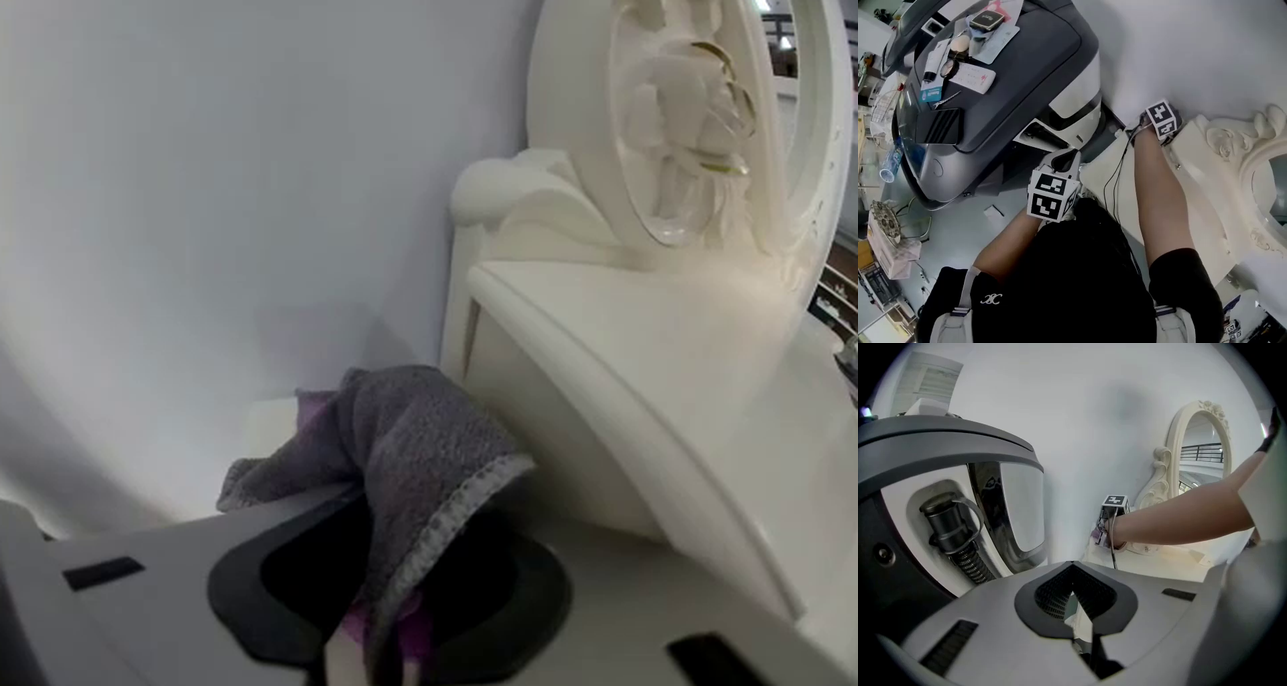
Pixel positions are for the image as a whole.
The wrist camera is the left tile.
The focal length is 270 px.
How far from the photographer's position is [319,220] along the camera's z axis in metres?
0.10

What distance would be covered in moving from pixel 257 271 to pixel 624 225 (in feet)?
0.54

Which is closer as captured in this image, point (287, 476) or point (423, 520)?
point (423, 520)

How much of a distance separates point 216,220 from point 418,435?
122 mm

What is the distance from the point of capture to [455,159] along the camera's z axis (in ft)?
0.35

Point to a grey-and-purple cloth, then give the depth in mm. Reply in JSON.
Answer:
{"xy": [411, 429], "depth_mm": 88}

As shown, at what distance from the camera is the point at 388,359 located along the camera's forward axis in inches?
6.13

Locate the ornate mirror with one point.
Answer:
(694, 66)

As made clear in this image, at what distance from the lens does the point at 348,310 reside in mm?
132

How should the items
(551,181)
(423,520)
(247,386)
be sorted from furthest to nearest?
(247,386) > (551,181) > (423,520)

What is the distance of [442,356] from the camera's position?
6.27 inches

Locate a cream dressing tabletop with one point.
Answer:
[669,349]

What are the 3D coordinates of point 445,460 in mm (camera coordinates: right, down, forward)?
(5, 35, 76)

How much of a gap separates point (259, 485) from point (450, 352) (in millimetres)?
116

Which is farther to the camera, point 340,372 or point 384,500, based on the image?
point 340,372

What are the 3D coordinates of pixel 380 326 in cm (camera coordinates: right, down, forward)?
(-2.6, -0.9, 14.3)

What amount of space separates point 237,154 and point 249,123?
0.045 ft

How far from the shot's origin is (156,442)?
0.440 feet

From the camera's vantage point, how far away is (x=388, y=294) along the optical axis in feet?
0.44

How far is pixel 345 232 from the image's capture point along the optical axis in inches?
4.40
